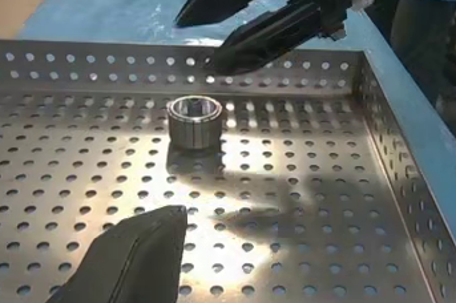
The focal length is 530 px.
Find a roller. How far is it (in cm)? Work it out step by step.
Position in the image: (194, 122)
Edge pixels: (169, 123), (221, 123)
Apparent span = 221 − 169 = 52 px
Real span ≈ 3.3 cm
Distance = focal length × real span / apparent span = 530 × 3.3 / 52 = 33.6 cm
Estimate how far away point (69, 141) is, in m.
0.33
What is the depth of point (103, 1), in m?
0.54
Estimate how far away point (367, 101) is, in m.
0.38
